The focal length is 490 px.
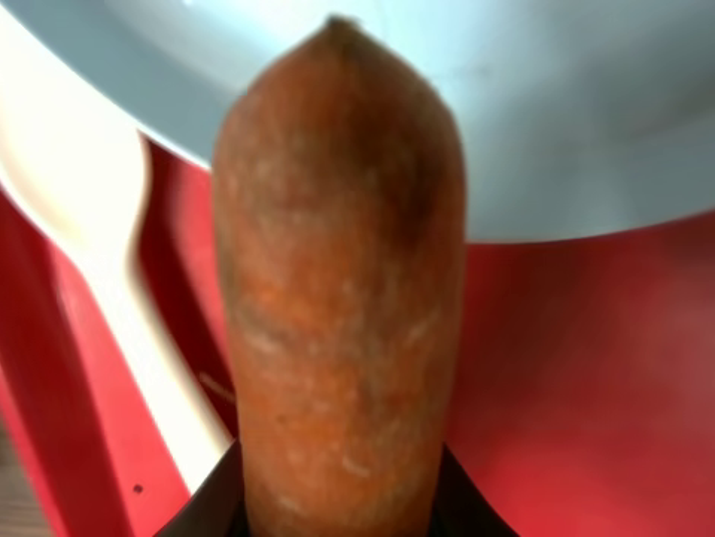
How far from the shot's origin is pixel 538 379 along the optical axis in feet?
0.420

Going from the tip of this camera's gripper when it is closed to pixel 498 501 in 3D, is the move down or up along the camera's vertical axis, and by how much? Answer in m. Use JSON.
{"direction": "down", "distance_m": 0.040}

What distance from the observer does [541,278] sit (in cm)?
11.2

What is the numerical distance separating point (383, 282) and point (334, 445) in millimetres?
19

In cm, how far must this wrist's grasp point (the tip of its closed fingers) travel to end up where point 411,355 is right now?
5.3

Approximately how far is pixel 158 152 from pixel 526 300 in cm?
8.9

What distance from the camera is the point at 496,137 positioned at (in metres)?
0.090

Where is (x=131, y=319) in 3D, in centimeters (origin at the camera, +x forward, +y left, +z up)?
(10.8, 5.1, -1.2)

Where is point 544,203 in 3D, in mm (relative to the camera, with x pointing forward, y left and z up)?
(86, -33, 11)

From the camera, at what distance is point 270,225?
0.148 feet

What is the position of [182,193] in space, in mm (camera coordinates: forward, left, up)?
(104, 38, 16)

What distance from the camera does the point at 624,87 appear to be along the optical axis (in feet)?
0.283

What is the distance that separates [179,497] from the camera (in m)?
0.159

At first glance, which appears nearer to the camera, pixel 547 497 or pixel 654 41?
pixel 654 41

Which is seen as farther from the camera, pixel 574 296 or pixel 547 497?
pixel 547 497

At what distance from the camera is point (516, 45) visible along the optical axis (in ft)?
0.279

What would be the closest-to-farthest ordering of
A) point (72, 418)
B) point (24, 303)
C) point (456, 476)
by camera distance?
1. point (456, 476)
2. point (24, 303)
3. point (72, 418)

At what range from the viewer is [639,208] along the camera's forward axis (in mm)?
82

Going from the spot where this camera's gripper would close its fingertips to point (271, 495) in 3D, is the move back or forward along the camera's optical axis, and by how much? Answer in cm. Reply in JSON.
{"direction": "back", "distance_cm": 3.7}

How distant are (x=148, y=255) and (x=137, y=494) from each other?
0.096 meters

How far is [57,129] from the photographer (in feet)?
0.291

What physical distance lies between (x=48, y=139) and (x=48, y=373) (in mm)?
67

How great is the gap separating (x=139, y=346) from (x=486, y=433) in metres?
0.096

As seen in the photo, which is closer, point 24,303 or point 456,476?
point 456,476

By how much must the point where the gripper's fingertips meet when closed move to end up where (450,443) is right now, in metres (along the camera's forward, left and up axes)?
(0.046, -0.031, -0.017)

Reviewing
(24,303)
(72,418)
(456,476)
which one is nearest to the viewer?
(456,476)

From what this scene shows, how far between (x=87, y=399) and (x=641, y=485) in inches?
6.60
